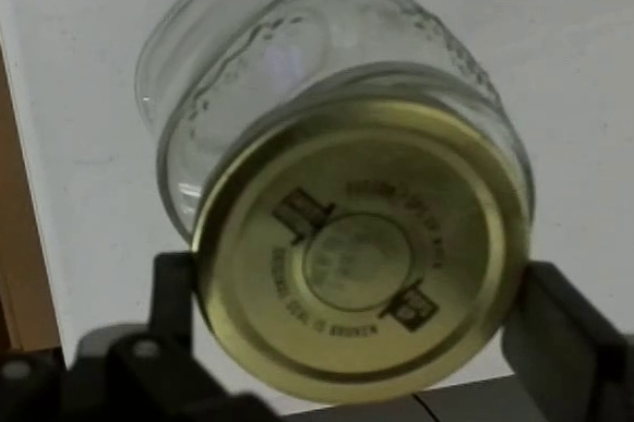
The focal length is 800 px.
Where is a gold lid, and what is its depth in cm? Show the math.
Location: (361, 229)
Edge pixels: (192, 243), (526, 256)
Size in pixels = √((526 − 192)² + (256 − 243)²) = 334 px
Real size ≈ 6.6 cm
Depth = focal length × real size ÷ size in pixels = 800 × 6.6 ÷ 334 = 15.8 cm
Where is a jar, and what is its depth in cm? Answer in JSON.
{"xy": [347, 185], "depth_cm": 15.6}
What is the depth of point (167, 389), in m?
0.112
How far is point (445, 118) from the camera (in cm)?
15.1
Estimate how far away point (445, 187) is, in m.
0.155
